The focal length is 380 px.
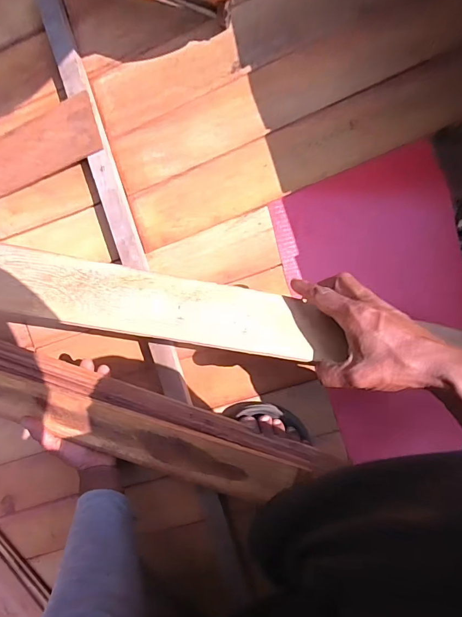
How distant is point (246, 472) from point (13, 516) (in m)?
0.420

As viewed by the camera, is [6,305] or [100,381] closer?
[6,305]

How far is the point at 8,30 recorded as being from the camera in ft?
2.084

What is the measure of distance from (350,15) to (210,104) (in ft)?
0.643

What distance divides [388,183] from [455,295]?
17.1cm

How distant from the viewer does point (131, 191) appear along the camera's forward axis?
1.889 ft

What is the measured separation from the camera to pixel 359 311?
0.381m

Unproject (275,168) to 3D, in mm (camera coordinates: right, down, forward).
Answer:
(53, -174, 580)

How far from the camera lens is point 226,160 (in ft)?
1.910

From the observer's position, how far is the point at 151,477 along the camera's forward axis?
0.530 m

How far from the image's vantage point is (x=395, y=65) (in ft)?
1.930

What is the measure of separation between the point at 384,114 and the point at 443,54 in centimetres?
8.5

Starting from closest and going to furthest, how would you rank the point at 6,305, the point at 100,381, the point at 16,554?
the point at 6,305
the point at 100,381
the point at 16,554

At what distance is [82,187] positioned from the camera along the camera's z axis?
22.88 inches

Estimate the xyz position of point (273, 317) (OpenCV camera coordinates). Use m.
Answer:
(0.042, 0.017, 0.424)

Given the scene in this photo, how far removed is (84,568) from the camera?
0.347 meters

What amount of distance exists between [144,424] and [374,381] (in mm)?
260

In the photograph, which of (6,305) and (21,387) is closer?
(6,305)

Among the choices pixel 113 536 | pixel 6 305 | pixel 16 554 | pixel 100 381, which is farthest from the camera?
pixel 16 554

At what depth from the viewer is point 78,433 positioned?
0.468 metres

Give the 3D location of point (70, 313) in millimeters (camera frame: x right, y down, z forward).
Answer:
(-155, 8, 352)

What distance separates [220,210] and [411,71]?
0.920 ft
